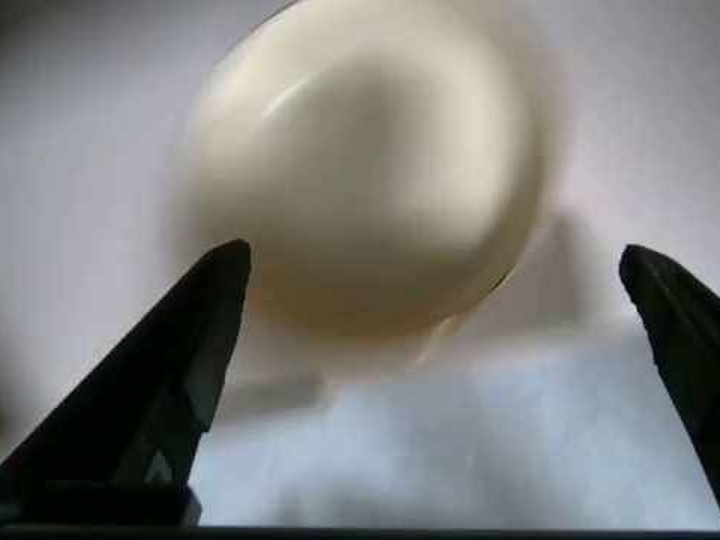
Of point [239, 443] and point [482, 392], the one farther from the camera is point [239, 443].
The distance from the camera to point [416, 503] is 58 centimeters.
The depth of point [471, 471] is 56 centimeters.
